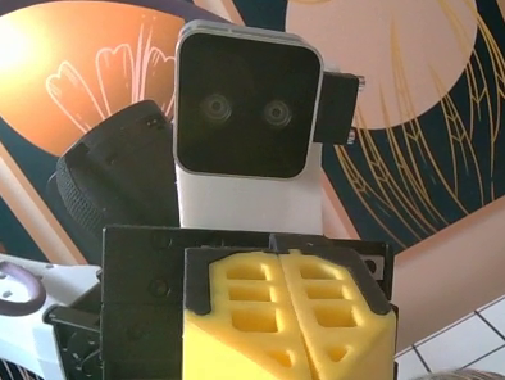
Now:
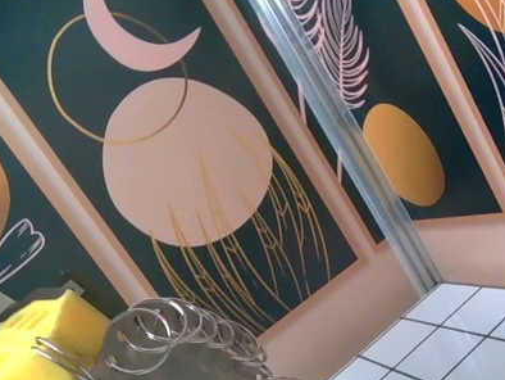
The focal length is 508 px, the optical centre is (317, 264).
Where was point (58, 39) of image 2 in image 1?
out of view
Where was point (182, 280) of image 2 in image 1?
[354, 165]
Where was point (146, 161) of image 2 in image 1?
[332, 25]
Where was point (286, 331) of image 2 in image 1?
[459, 236]
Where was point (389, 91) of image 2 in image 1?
out of view
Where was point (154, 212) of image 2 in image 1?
hidden
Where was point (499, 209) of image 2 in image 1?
out of view
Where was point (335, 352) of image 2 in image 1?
out of view
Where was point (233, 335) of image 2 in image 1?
moved
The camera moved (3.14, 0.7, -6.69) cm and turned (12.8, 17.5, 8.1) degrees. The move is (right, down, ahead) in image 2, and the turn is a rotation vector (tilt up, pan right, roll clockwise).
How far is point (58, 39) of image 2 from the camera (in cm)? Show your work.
In image 1: out of view, so can't triangulate
Depth by eye ~ 68.8 cm
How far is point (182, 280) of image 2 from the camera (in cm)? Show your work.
In image 1: (354, 165)
Lens distortion: small
With the camera's turn undone = (354, 165) rotated by (-12.8, -17.5, -8.1) degrees = (191, 286)
Disparity in x = 191 - 182 = 9 px, too small to triangulate
Depth by eye ~ 76.7 cm
